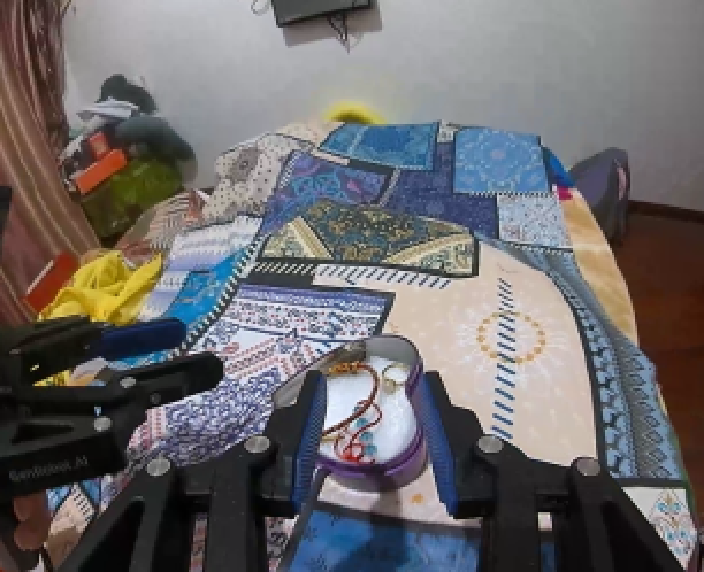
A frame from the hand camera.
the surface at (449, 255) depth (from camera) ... 328 mm.
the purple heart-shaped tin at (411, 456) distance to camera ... 155 mm.
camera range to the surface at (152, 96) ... 1364 mm.
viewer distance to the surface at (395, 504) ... 155 mm.
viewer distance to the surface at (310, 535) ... 152 mm.
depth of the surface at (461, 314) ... 263 mm.
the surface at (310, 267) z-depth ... 349 mm.
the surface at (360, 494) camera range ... 167 mm.
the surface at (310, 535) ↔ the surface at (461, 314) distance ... 201 mm.
